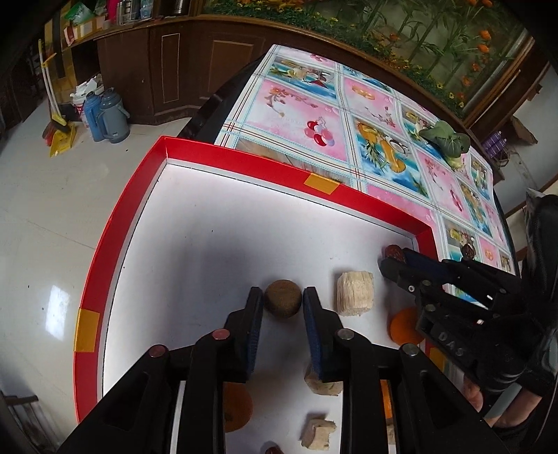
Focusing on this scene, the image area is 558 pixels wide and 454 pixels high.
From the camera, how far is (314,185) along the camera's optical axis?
164 millimetres

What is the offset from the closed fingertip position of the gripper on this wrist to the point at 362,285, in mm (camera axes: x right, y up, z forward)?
(53, 3, 0)

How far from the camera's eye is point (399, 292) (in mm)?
163

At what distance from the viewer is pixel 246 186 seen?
16.3 cm

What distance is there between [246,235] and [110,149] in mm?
1360

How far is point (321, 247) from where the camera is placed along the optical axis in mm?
158

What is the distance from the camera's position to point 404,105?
1.135 ft

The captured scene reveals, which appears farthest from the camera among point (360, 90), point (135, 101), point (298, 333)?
point (135, 101)

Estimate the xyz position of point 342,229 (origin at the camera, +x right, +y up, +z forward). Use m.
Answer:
(0.050, 0.005, 0.170)

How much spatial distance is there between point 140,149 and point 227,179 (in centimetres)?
121.1

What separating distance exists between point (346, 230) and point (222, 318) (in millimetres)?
116

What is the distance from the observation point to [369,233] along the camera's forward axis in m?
0.176

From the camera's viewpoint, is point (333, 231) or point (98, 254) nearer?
point (98, 254)

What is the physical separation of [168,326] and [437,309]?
0.152 meters

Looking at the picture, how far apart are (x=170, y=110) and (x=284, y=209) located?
1374 mm

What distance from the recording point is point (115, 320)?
96mm

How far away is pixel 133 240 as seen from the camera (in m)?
0.119

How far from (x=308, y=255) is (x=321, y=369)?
9.3 centimetres

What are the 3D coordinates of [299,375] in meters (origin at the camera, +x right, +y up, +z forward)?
(0.011, -0.088, 0.115)

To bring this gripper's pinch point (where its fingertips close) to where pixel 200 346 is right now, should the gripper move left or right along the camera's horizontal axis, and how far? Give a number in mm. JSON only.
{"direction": "left", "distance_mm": 30}

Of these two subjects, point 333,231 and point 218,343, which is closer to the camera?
point 218,343

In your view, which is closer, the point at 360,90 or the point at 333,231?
the point at 333,231

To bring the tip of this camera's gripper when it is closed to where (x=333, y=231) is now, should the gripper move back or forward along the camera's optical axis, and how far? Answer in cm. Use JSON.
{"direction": "forward", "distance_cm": 3.6}

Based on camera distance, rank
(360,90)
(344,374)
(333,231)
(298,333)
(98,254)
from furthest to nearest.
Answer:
(360,90)
(333,231)
(298,333)
(98,254)
(344,374)

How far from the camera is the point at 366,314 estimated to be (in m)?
0.145

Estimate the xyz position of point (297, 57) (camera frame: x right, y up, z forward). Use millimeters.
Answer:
(30, 335, 298)

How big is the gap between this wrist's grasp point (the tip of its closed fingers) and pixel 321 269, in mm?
36
